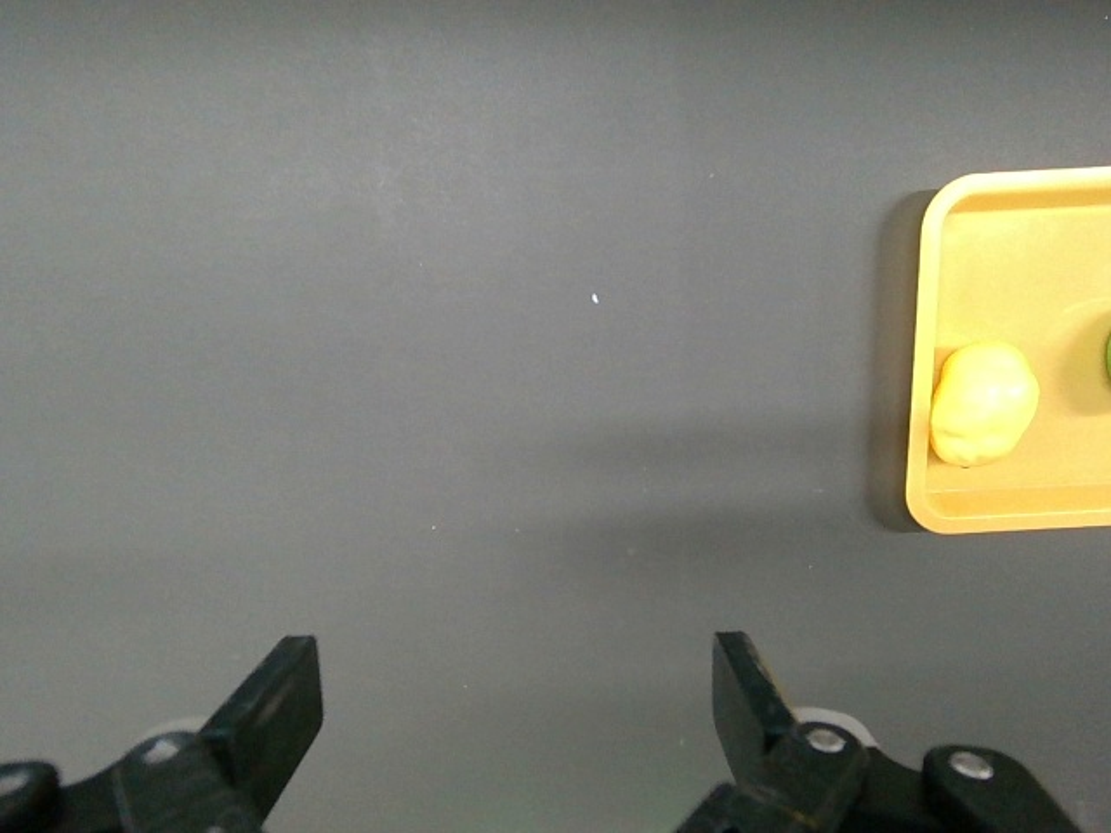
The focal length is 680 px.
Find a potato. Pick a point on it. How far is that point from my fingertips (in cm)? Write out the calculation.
Where the fingertips would meet: pixel (518, 678), depth ≈ 16.4 cm
Potato: pixel (983, 403), depth ≈ 46.6 cm
Forward = object depth - fingertip depth = 46.6 - 16.4 = 30.2 cm
Right of the fingertips ≈ 30.5 cm
Down from the fingertips ≈ -7.7 cm
Straight-line distance = sqrt(forward^2 + right^2 + down^2) = sqrt(30.2^2 + 30.5^2 + (-7.7)^2) = 43.6 cm
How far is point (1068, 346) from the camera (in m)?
0.508
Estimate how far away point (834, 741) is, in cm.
10.5
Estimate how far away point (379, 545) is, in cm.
54.2
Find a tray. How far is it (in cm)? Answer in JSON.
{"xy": [920, 347], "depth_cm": 48.2}
